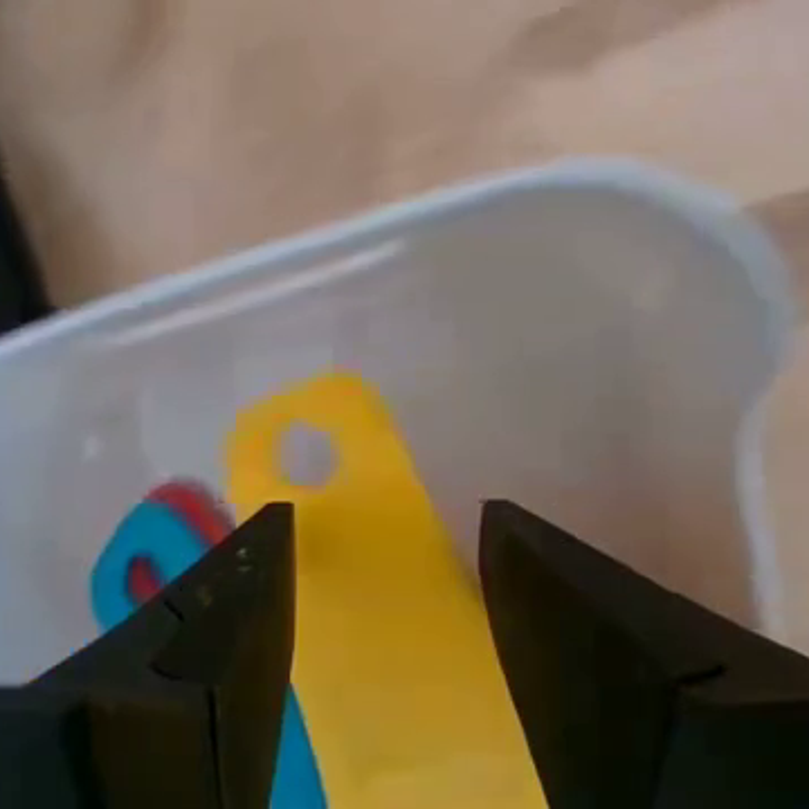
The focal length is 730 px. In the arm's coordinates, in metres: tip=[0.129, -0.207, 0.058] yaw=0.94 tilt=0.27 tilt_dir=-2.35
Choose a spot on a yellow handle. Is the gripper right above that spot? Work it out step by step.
Yellow handle: pixel (360, 517)
Going straight down, the gripper lands at: (391, 514)
Offset right in the image ≈ -0.004 m
Offset up in the image ≈ -0.001 m
Image right, in the arm's axes = (cos(yaw), sin(yaw)) = (cos(0.94), sin(0.94)) = (0.590, 0.808)
Image up, in the arm's axes = (-sin(yaw), cos(yaw)) = (-0.808, 0.590)
Move = offset right * image right + offset up * image up = -0.004 * (0.590, 0.808) + (-0.001) * (-0.808, 0.590) = (-0.002, -0.004) m
New position = tip + move = (0.129, -0.207) + (-0.002, -0.004) = (0.127, -0.211) m
Distance to move = sqrt((-0.002)^2 + (-0.004)^2) = 0.004 m
Lined up (within 0.02 m)? 0.004 < 0.02, so yes
